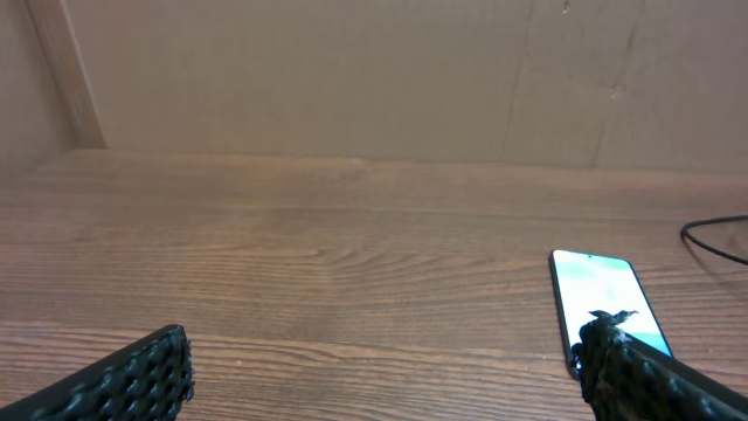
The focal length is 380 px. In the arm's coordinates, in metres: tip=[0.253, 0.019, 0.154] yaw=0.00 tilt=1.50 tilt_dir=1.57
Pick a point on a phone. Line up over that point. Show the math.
Phone: at (596, 281)
Spot straight below the gripper: below the picture
Error right in the picture ≈ 0.213 m
Error up in the picture ≈ 0.210 m
Picture right, in the arm's axes = (cos(yaw), sin(yaw)) = (cos(0.00), sin(0.00)) = (1.000, 0.000)
Picture up, in the arm's axes = (-sin(yaw), cos(yaw)) = (0.000, 1.000)
Move = error right × picture right + error up × picture up = 0.213 × (1.000, 0.000) + 0.210 × (0.000, 1.000) = (0.213, 0.210) m
Goal = tip + move = (0.253, 0.019) + (0.213, 0.210) = (0.466, 0.229) m
Length of the move = √(0.213² + 0.210²) = 0.299 m
Lined up before moving (within 0.02 m)? 0.299 ≥ 0.02, so no
